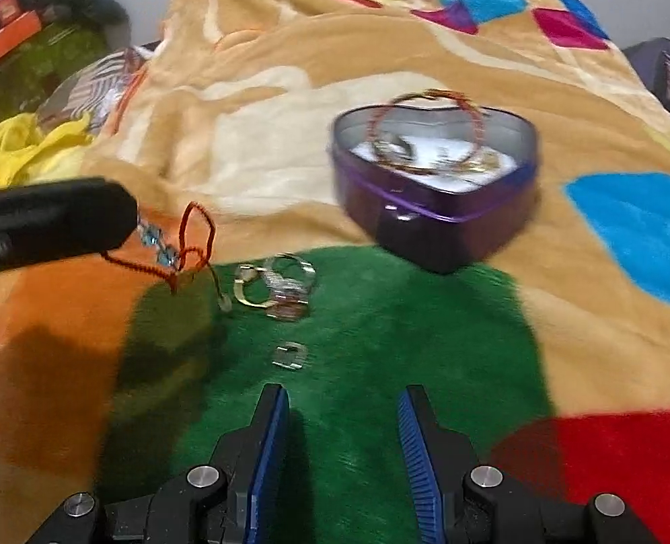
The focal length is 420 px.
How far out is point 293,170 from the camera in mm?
225

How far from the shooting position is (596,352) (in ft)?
0.382

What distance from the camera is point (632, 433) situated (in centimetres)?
9.7

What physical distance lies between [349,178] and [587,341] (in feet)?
0.371

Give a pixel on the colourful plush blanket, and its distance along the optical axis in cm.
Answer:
[654, 235], 15.5 cm

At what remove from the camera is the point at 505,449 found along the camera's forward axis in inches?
4.22

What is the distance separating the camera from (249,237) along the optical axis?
0.188m

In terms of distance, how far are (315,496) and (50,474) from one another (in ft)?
0.301

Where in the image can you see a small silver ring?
(291, 356)

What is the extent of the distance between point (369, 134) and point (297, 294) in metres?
0.091

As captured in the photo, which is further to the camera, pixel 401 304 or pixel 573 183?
pixel 573 183

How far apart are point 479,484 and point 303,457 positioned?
2.37 inches

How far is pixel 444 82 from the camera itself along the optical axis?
26.8 centimetres

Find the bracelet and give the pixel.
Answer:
[180,249]

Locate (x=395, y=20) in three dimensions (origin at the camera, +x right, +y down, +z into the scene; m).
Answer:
(0.054, -0.227, 0.322)

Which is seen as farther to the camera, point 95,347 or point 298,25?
point 298,25

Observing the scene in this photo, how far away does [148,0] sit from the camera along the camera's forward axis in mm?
1310

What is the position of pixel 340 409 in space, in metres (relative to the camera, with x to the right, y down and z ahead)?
(0.002, 0.043, 0.126)

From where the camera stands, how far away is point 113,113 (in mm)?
553
